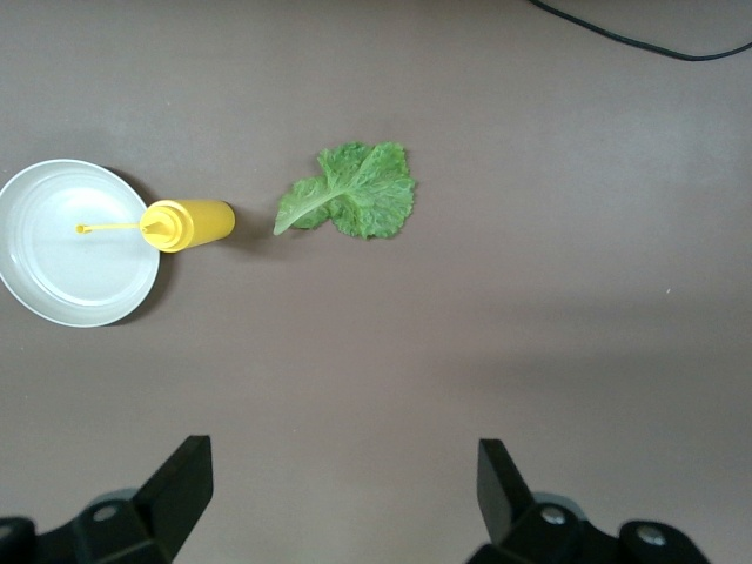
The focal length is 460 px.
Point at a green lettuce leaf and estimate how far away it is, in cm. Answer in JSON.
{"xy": [364, 188], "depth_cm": 52.4}
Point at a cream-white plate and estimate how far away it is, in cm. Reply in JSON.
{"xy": [82, 281], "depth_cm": 55.6}
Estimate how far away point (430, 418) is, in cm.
59.2
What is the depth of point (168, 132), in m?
0.53
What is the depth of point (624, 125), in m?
0.53
